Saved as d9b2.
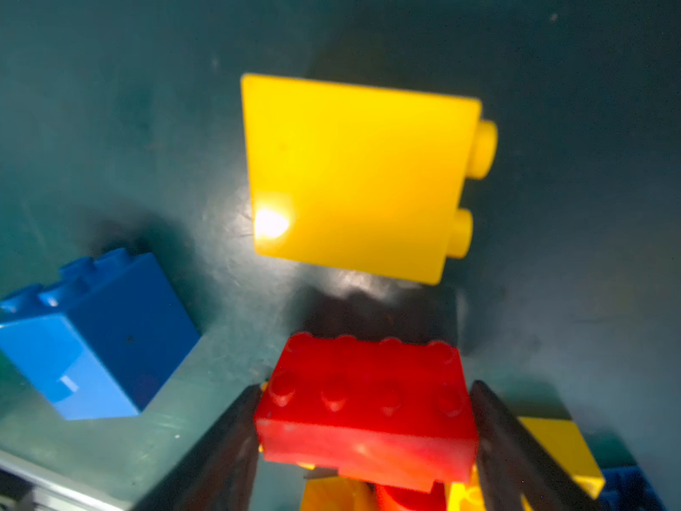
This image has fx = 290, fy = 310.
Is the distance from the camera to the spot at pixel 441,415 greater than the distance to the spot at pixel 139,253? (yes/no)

No

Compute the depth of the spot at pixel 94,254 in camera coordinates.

112 mm or so.

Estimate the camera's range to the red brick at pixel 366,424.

Roughly 81 mm.

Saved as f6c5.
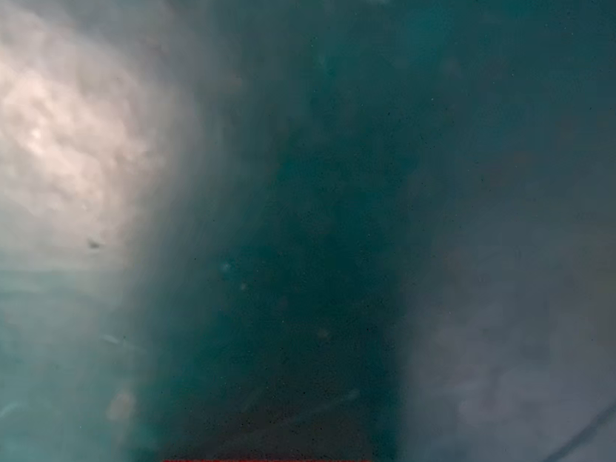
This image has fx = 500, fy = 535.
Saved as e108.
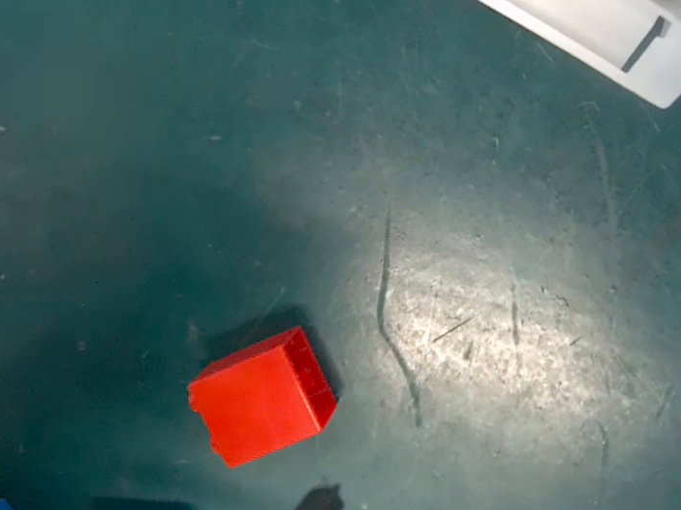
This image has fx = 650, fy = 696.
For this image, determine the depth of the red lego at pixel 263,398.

Somewhere near 244 mm.

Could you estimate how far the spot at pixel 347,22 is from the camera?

214 mm.

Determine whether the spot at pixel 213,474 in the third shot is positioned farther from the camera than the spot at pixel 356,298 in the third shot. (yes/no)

Yes

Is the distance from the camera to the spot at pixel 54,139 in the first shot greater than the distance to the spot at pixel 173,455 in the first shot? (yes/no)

No

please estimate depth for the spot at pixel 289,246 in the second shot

It's about 71 mm away.

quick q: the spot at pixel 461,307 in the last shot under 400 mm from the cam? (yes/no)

Yes

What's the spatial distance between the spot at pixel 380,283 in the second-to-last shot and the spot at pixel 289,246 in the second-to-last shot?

About 14 mm apart.

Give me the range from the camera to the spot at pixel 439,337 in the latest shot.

Close to 233 mm.

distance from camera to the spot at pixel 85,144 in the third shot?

Somewhere near 253 mm.

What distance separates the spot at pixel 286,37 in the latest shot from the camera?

Estimated at 221 mm.

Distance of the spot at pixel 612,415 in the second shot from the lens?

It's 87 mm away.

